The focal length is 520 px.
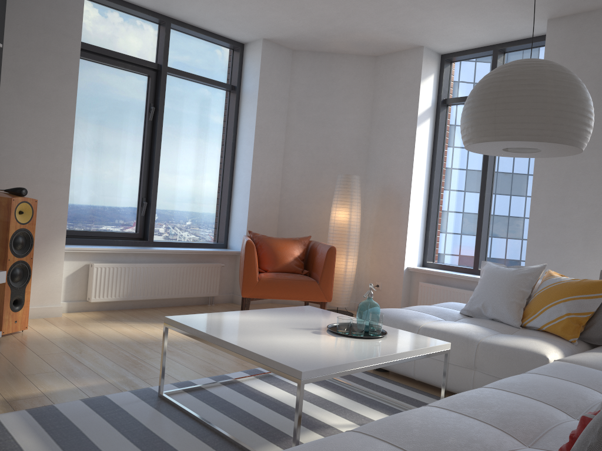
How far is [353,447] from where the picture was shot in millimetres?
1414

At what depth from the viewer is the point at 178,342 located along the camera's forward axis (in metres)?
4.01

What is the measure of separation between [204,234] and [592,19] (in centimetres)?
435

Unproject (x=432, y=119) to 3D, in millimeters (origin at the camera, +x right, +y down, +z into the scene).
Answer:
(1479, -1189, 5841)

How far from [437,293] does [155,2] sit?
13.3 feet

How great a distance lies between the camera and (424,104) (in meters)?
5.71

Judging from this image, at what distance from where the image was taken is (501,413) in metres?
1.78

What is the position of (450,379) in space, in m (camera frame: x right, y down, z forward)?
(0.91, 0.94, 3.17)

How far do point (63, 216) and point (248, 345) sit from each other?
2871 millimetres

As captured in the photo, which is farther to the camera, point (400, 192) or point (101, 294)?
point (400, 192)

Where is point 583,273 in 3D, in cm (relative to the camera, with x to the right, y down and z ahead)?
(236, 41, 436)

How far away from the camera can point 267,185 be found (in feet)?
19.8

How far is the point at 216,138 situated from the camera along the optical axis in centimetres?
605

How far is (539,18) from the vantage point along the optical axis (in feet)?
15.3

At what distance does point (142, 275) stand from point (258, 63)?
2.66m

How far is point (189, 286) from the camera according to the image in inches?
215

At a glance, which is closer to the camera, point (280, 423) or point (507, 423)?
point (507, 423)

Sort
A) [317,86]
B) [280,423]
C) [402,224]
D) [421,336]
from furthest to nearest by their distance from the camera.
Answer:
[317,86]
[402,224]
[421,336]
[280,423]

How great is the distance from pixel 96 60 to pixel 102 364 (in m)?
3.08

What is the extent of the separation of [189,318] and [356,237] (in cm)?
312

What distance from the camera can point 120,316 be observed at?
4.76 metres

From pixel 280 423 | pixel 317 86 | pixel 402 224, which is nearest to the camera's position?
pixel 280 423

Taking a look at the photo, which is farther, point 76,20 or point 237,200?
point 237,200
